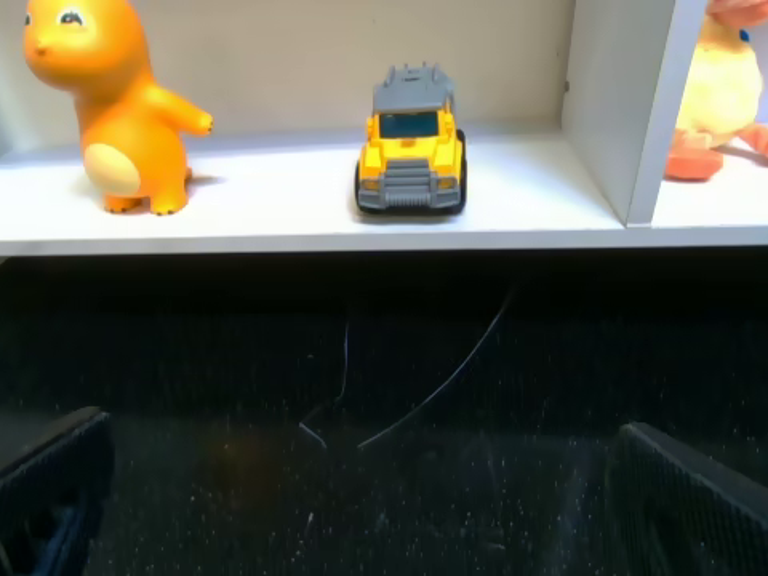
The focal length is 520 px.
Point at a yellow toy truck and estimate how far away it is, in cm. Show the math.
Pixel: (412, 167)
Opposite edges: (409, 211), (412, 67)
Apparent size = sqrt((412 - 409)^2 + (211 - 67)^2) = 144 px
Actual size ≈ 8.2 cm
Depth = focal length * actual size / apparent size = 520 * 8.2 / 144 = 29.6 cm
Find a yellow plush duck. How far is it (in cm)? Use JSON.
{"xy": [724, 79], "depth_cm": 30.9}
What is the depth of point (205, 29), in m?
0.438
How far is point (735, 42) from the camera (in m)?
0.310
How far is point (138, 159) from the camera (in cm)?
32.8
